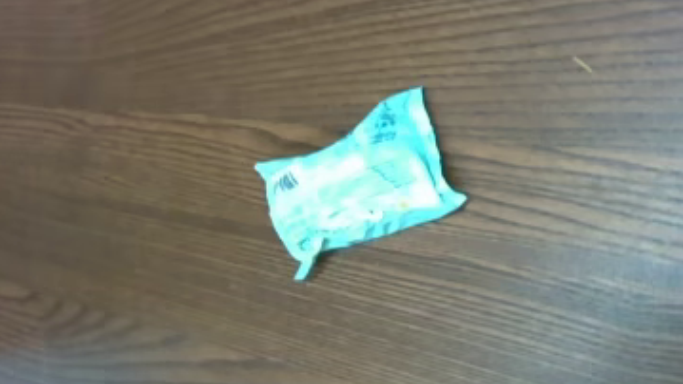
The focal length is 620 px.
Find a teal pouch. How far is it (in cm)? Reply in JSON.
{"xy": [364, 189], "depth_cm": 35.7}
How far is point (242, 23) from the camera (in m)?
0.45
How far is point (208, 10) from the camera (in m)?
0.46
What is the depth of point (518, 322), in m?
0.35
